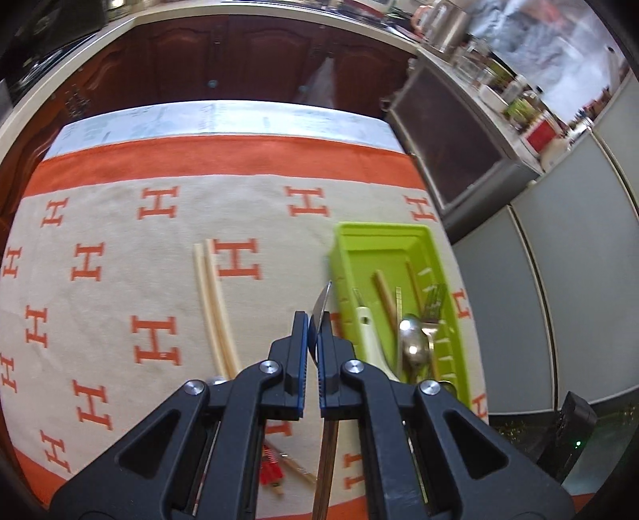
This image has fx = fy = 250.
| more distant: point (x=133, y=409) or point (x=436, y=231) | point (x=436, y=231) |
| depth diff point (x=467, y=141) - point (x=318, y=192) | 28.3 cm |
| depth excess of point (x=507, y=347) over point (x=370, y=254) | 18.4 cm |
| point (x=272, y=425) depth from viewpoint | 17.4 cm |
| 3D dist point (x=507, y=347) to point (x=467, y=141) | 59.8 cm |
